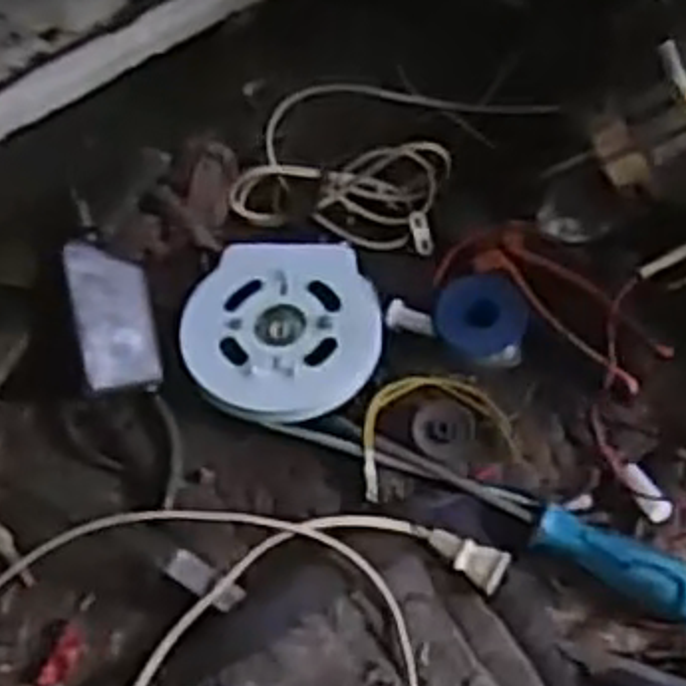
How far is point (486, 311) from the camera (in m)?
0.758
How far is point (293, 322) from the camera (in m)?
0.752
